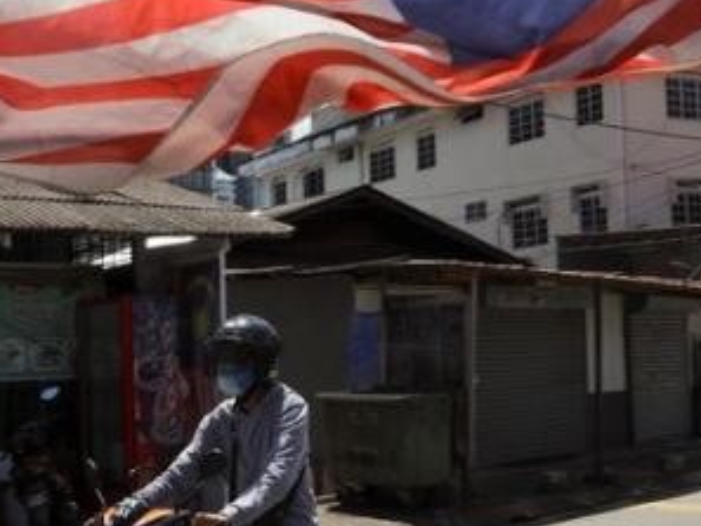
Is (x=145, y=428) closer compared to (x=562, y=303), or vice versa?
(x=145, y=428)

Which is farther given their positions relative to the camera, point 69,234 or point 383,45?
point 69,234

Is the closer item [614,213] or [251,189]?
[614,213]

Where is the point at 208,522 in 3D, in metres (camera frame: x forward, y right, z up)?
(5.96, -0.57, -1.05)

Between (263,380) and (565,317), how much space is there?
14.3 m

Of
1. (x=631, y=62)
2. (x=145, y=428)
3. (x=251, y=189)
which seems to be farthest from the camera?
(x=251, y=189)

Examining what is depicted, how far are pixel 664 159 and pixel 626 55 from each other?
111ft

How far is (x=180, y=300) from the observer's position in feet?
48.3

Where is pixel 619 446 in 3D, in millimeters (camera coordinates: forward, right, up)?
(21477, 4069, -2783)

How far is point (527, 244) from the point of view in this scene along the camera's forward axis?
1534 inches

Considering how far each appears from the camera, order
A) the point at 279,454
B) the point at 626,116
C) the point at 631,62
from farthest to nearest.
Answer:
the point at 626,116, the point at 279,454, the point at 631,62

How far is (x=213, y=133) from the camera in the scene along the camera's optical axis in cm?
357

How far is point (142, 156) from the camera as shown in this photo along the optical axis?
3615 mm

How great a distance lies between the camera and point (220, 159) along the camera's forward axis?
3810 millimetres

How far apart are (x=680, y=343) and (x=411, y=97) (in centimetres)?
2070

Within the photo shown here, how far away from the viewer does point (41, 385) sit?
48.3 ft

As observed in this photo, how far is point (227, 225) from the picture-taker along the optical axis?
14659mm

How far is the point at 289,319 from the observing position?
782 inches

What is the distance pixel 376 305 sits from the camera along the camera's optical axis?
61.5ft

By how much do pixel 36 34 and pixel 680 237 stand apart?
28.2m

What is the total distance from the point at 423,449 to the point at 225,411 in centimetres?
979

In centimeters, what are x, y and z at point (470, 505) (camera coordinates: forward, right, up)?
(1650, 139, -278)

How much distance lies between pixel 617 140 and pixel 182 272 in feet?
72.4
